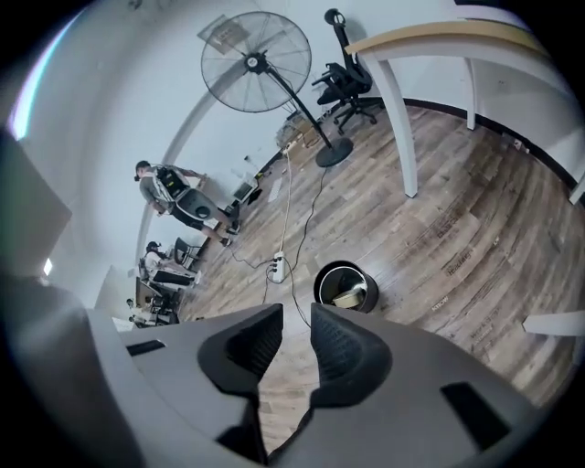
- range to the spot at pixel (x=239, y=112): 66.7 inches
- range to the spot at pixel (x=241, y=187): 92.4 inches
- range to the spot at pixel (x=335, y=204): 42.2 inches
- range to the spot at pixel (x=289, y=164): 76.9 inches
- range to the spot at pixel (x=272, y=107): 37.1 inches
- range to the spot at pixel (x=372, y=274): 27.3 inches
